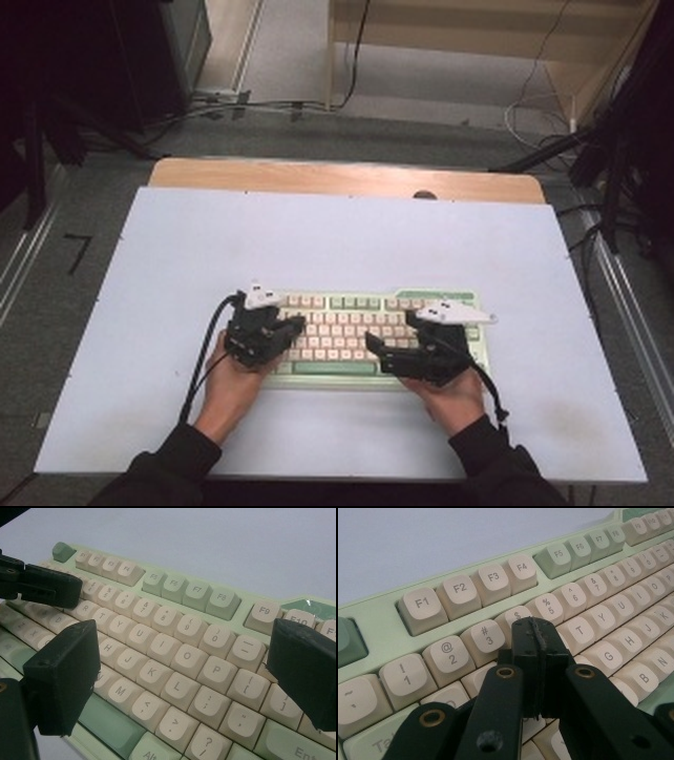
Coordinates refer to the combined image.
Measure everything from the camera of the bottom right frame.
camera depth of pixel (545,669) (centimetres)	7.4
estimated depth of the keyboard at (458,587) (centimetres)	10.9
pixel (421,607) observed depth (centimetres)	10.1
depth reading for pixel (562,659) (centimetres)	7.4
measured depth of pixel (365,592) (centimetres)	14.1
